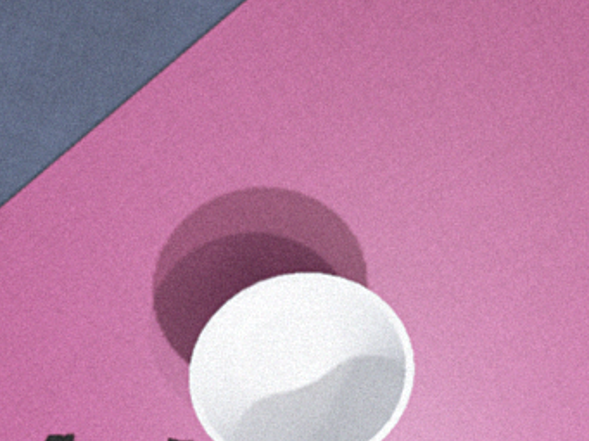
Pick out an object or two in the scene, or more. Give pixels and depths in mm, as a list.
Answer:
- bowl [301, 372]: 265 mm

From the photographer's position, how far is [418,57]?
237mm

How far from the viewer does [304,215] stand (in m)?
0.246

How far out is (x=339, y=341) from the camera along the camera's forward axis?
26.4cm

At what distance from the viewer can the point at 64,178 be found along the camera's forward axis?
0.712ft

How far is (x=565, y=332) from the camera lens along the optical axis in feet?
0.958

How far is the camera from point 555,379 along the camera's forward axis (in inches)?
11.76

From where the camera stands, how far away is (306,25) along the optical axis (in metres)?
0.222
